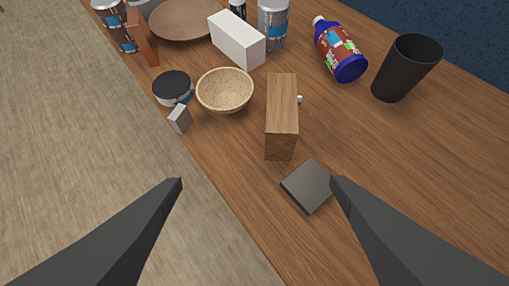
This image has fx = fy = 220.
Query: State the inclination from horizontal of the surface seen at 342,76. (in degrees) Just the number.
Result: 90
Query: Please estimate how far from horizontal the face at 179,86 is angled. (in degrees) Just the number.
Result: 0
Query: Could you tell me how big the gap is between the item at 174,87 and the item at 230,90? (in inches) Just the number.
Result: 1
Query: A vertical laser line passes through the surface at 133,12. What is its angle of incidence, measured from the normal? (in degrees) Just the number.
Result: 1
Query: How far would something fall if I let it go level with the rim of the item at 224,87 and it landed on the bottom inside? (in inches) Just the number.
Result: 2
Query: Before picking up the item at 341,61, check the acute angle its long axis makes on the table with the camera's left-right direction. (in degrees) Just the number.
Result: 75
